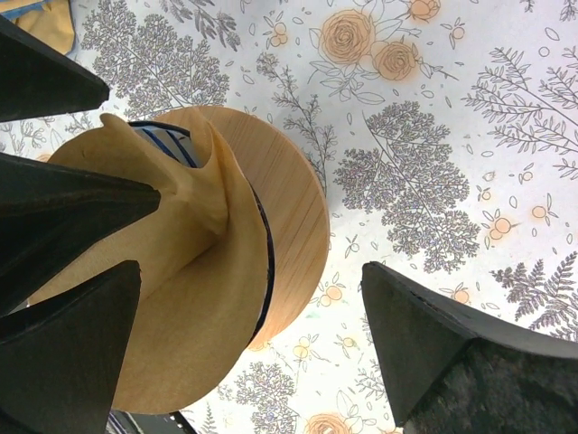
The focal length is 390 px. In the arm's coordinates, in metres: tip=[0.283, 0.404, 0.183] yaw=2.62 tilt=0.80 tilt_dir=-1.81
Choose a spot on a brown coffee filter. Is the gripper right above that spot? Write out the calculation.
Brown coffee filter: pixel (196, 243)
Spot straight below the gripper: (249, 269)
Error right in the picture ≈ -0.022 m
Error up in the picture ≈ 0.009 m
Picture right, in the arm's axes = (cos(yaw), sin(yaw)) = (cos(2.62), sin(2.62)) = (-0.867, 0.498)
Picture up, in the arm's axes = (-sin(yaw), cos(yaw)) = (-0.498, -0.867)
Move = error right × picture right + error up × picture up = -0.022 × (-0.867, 0.498) + 0.009 × (-0.498, -0.867) = (0.015, -0.019) m
New position = tip + move = (0.283, 0.404) + (0.015, -0.019) = (0.298, 0.385) m
Distance to move = √(0.015² + (-0.019)²) = 0.024 m
Lined up (within 0.02 m)? 0.024 ≥ 0.02, so no
